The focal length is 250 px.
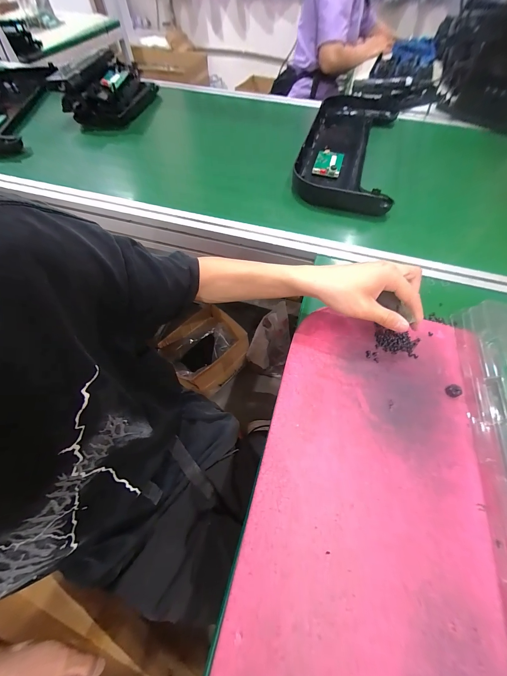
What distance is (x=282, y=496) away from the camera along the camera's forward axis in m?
0.258

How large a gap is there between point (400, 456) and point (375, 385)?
81 millimetres

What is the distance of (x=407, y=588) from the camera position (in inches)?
8.85

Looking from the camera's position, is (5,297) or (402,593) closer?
(5,297)

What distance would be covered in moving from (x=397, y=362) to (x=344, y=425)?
0.379ft

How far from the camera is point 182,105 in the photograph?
2.730 feet

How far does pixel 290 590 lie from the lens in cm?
22.4

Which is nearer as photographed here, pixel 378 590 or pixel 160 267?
pixel 378 590

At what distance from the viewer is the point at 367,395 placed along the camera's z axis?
309mm

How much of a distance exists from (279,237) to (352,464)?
388 mm

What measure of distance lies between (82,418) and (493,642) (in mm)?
403

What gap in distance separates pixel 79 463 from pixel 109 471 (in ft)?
0.212

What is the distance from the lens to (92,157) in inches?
28.23

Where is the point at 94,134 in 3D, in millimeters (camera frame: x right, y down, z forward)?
(-426, -546, 671)

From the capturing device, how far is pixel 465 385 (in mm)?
314

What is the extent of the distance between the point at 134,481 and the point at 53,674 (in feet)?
0.695

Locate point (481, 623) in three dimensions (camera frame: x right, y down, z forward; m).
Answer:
(0.194, 0.243, 0.213)

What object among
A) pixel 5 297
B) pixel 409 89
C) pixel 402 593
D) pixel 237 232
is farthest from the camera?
pixel 409 89

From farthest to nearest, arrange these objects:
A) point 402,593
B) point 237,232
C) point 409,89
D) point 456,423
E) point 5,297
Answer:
point 409,89, point 237,232, point 456,423, point 402,593, point 5,297

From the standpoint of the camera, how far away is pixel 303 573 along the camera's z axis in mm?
229

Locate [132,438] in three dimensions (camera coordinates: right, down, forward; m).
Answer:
(-0.159, 0.132, 0.329)

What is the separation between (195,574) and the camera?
0.380 metres

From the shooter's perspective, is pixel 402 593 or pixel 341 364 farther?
pixel 341 364
